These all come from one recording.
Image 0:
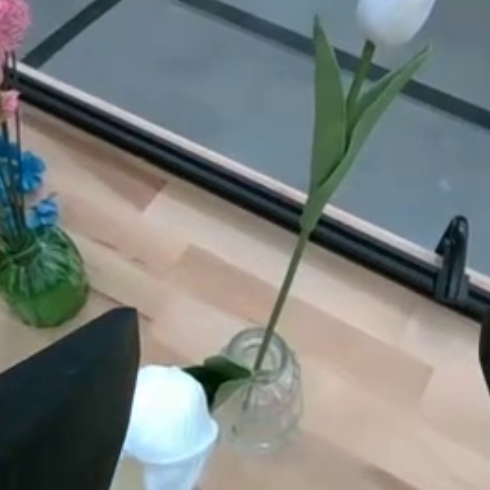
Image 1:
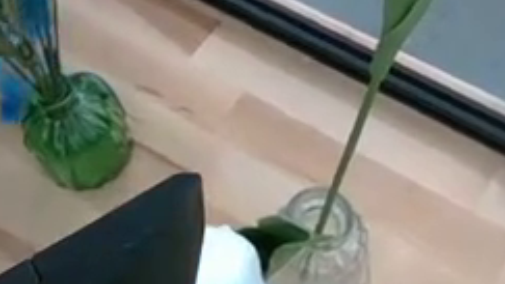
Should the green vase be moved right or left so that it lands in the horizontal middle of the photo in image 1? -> right
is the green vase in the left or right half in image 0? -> left
